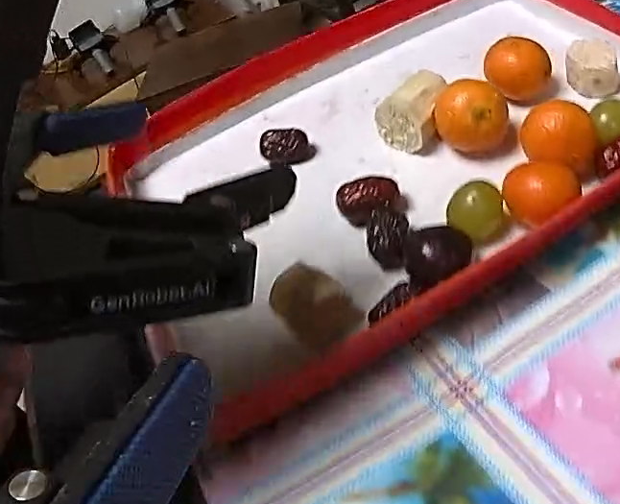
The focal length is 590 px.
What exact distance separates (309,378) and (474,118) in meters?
0.14

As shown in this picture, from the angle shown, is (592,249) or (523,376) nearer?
(523,376)

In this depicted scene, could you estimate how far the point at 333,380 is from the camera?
22.0 centimetres

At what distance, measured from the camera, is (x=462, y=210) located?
0.804 ft

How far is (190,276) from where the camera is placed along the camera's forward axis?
16.0 centimetres

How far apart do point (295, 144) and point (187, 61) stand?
1.00 m

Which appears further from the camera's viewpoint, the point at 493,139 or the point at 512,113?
the point at 512,113

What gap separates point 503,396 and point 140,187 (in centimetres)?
24.5

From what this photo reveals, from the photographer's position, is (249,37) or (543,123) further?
(249,37)

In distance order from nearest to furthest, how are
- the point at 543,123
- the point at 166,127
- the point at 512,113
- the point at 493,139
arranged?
the point at 543,123 → the point at 493,139 → the point at 512,113 → the point at 166,127

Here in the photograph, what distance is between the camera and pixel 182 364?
11.4cm

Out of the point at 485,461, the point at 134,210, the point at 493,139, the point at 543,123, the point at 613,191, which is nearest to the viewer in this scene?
the point at 134,210

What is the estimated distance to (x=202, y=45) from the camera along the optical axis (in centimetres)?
125.7

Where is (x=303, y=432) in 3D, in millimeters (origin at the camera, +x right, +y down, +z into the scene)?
(-5, 69, 221)

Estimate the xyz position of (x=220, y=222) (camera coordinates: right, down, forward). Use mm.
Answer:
(-27, -8, 175)

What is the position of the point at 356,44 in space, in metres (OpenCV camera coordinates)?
(0.027, -0.134, 0.367)

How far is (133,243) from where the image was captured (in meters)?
0.16

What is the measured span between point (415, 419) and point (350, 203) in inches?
4.17

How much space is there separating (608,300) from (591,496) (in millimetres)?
85

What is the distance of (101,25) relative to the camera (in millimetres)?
1891

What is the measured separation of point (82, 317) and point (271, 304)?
0.11 meters

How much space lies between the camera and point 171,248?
6.40 inches

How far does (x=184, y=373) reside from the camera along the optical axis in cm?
11.2
